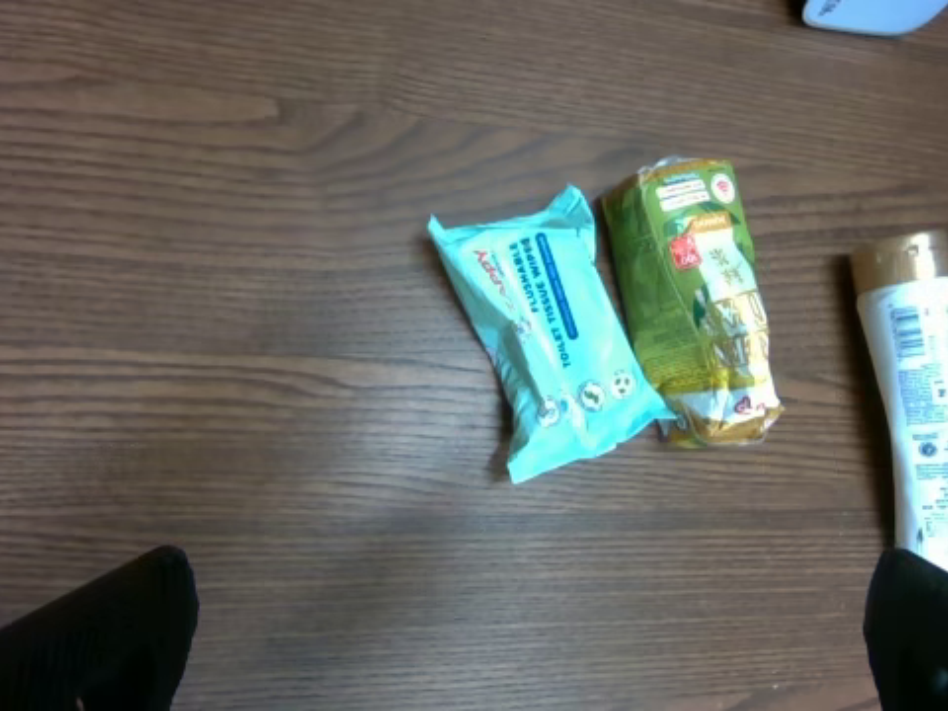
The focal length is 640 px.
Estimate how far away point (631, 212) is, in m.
0.301
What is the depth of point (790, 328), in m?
0.353
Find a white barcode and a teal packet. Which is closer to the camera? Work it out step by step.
White barcode: at (905, 322), depth ≈ 32.5 cm
Teal packet: at (520, 263), depth ≈ 28.6 cm
Compare the depths: 28.6 < 32.5
Closer to the camera: teal packet
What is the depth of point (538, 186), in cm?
32.8
